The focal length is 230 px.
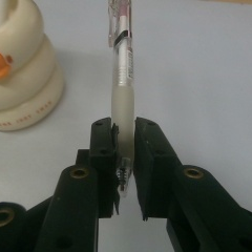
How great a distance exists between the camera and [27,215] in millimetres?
59

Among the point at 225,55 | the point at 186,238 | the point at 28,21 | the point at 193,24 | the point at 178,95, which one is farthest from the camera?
the point at 193,24

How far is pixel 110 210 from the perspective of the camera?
0.082m

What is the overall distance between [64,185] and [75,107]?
177mm

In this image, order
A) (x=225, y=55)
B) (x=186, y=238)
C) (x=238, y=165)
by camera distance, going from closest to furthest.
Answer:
(x=186, y=238), (x=238, y=165), (x=225, y=55)

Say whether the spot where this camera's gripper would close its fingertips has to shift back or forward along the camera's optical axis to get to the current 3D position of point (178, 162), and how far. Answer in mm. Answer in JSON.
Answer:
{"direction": "back", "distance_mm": 35}

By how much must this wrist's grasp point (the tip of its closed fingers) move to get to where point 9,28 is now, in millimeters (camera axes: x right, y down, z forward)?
(-78, -75, 40)

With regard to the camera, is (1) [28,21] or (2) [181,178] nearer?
(2) [181,178]

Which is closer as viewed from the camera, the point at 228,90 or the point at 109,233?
the point at 109,233

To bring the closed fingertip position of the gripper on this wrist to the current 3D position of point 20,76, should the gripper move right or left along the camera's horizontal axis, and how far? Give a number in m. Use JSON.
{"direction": "left", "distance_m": 0.081}

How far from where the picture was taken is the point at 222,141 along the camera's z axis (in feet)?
0.685

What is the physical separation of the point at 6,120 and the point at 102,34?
17.6 cm

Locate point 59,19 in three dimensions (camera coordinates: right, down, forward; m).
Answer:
(-0.099, -0.158, 0.328)

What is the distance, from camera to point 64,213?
55 mm

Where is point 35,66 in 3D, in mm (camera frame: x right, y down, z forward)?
(-76, -50, 183)

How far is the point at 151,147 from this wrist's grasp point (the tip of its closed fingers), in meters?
0.034

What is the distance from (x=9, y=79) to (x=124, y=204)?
0.134m

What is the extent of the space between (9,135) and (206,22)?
276 millimetres

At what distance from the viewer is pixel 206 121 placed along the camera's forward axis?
22.0cm

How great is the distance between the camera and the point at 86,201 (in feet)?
0.196

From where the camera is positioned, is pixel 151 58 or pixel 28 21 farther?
pixel 151 58

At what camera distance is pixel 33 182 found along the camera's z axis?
191 mm

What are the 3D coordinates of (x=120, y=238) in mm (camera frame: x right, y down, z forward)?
(-5, 82, 167)

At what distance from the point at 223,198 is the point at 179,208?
0.014 meters

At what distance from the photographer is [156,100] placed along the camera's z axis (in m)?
0.237

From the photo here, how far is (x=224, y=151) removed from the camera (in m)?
0.203
